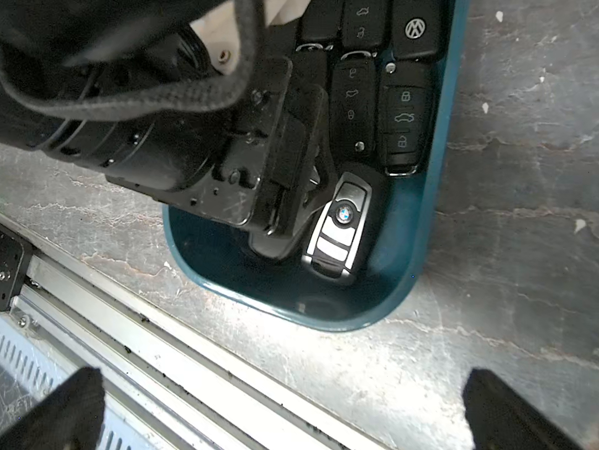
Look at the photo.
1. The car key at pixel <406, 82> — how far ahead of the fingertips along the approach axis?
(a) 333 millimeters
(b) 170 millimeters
(b)
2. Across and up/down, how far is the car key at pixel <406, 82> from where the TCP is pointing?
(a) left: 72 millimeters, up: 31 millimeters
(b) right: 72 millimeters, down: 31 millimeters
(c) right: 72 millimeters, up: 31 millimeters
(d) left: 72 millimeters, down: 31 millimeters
(c)
